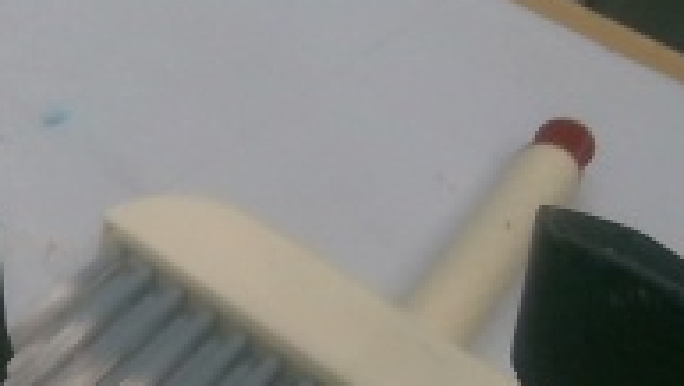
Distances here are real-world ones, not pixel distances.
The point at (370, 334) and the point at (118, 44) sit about 166 millimetres from each other.
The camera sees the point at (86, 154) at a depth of 236 millimetres.
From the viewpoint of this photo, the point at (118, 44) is 289 millimetres away.
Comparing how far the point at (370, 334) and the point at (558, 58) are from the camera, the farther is the point at (558, 58).
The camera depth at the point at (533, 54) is 394 millimetres.
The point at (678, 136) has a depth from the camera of 374 millimetres.
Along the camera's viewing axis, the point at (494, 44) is 390 millimetres out.
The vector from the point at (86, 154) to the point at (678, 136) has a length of 266 millimetres.
